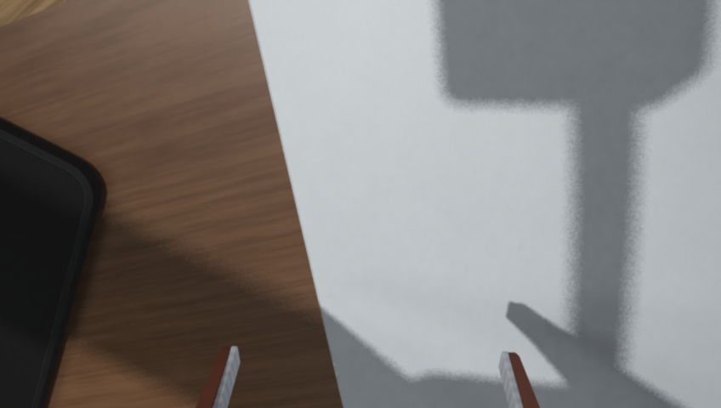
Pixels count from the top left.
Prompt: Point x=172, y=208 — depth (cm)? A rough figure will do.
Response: 18 centimetres.

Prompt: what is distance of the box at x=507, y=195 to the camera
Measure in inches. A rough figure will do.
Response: Looks like 5 inches.

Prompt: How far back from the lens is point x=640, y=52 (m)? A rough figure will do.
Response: 0.12 metres from the camera.

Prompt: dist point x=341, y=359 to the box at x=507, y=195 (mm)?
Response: They're about 75 millimetres apart.

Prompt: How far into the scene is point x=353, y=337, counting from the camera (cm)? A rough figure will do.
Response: 16 centimetres, roughly.

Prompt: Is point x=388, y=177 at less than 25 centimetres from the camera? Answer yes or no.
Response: Yes

